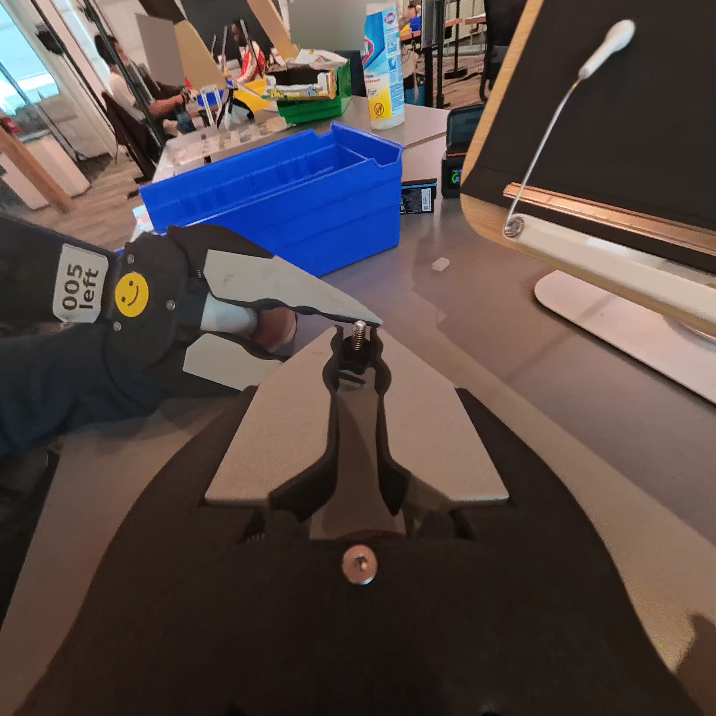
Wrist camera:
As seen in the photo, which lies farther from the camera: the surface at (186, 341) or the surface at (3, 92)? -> Between the surface at (186, 341) and the surface at (3, 92), the more distant from the lens is the surface at (3, 92).
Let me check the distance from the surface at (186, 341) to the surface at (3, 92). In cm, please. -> In the real scene, the surface at (186, 341) and the surface at (3, 92) are separated by 714.6cm, point to point.
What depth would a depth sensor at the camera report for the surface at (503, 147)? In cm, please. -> The surface at (503, 147) has a depth from the camera of 19.5cm.
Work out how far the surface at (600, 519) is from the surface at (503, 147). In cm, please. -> In the real scene, the surface at (600, 519) and the surface at (503, 147) are separated by 22.5cm, point to point.
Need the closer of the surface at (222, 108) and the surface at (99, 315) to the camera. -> From the camera's viewpoint, the closer of the surface at (222, 108) and the surface at (99, 315) is the surface at (99, 315).
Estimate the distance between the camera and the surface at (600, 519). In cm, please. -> Measured from the camera, the surface at (600, 519) is 15.3cm away.
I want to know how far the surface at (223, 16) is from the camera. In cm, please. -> The surface at (223, 16) lies at roughly 463.7cm from the camera.
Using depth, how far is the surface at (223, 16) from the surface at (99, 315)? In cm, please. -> The distance separating the surface at (223, 16) and the surface at (99, 315) is roughly 715.4cm.
